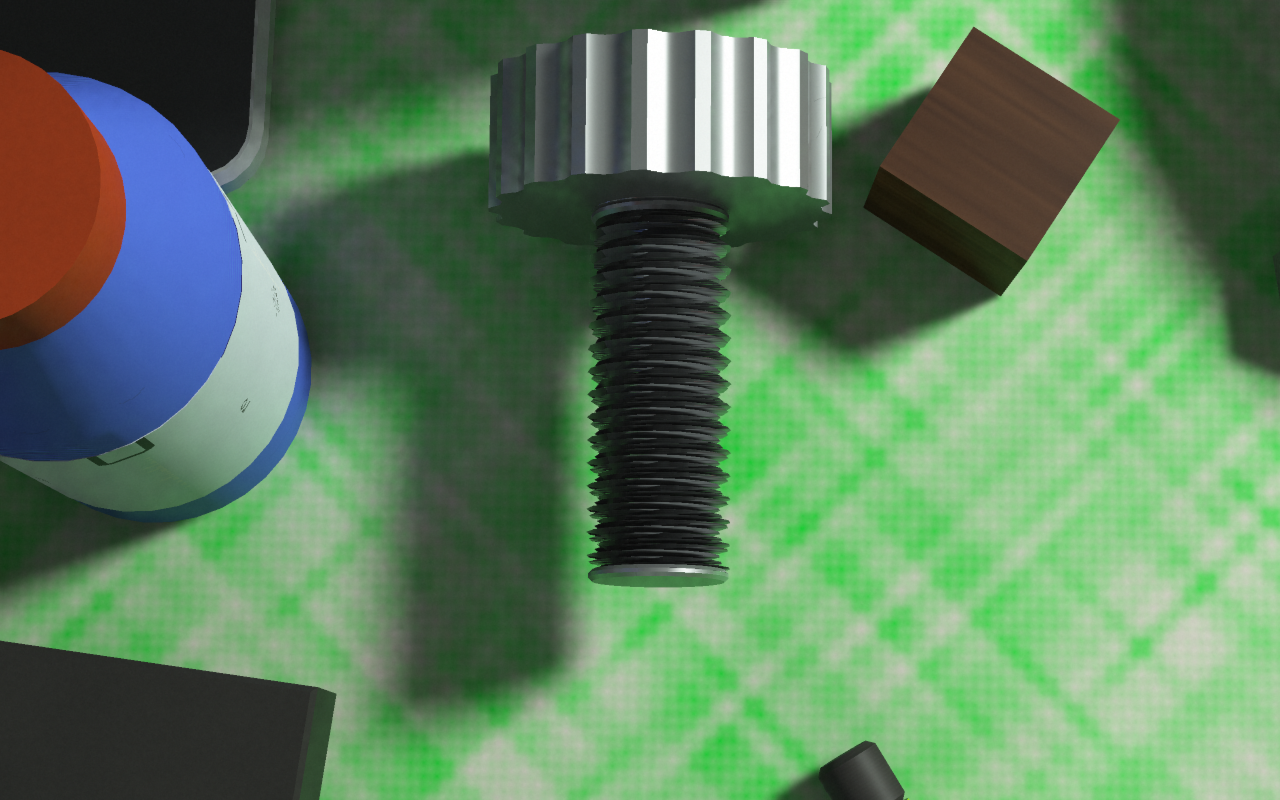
the block at 988,161 depth from viewpoint: 34 cm
depth of the bolt at 656,218: 33 cm
Distance (point 568,223, the bolt at 656,218): 2 cm
estimated depth of point 731,110: 32 cm
camera depth of point 794,77: 33 cm
